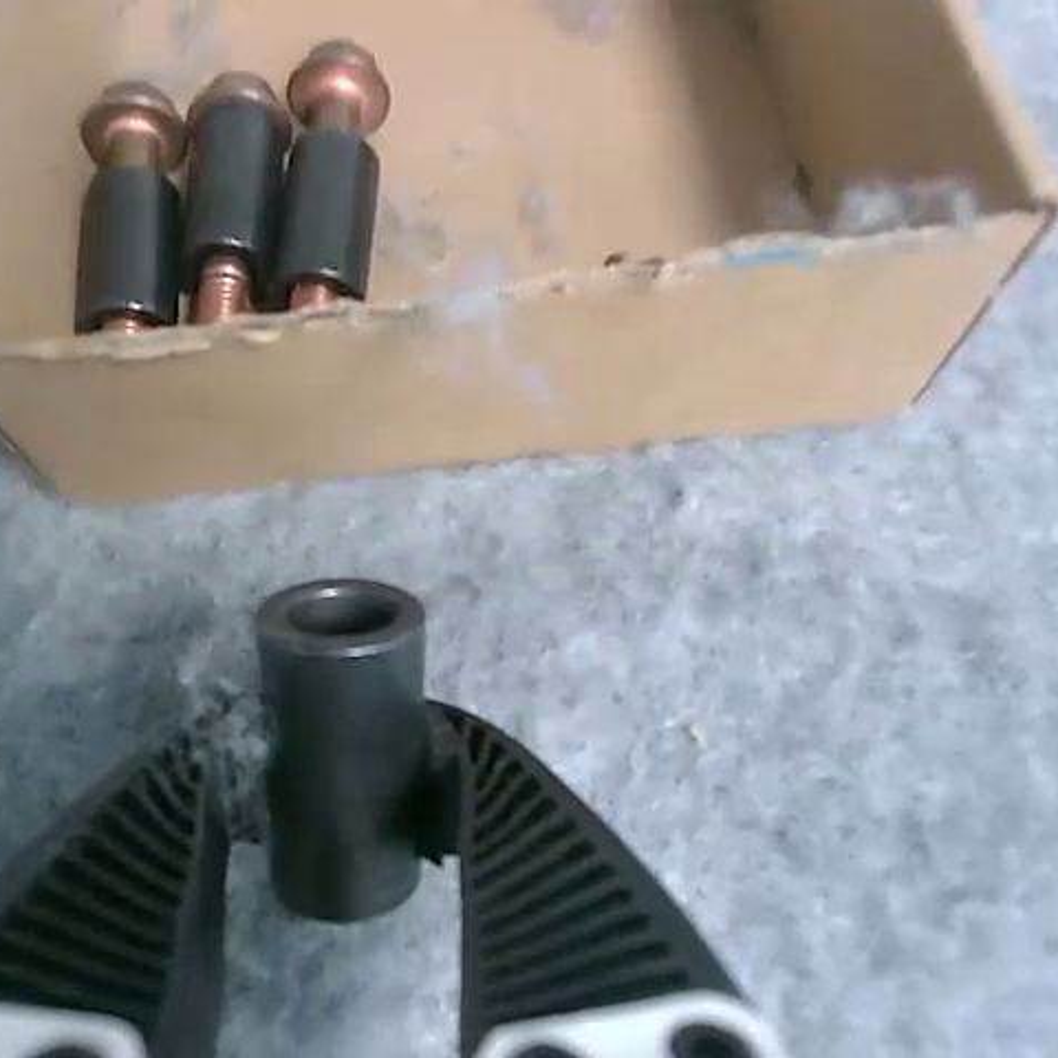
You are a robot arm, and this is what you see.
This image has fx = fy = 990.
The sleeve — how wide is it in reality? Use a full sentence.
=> The sleeve is roughly 1.8cm across.
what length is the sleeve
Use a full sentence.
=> Physically, the sleeve is about 3.9cm in length.
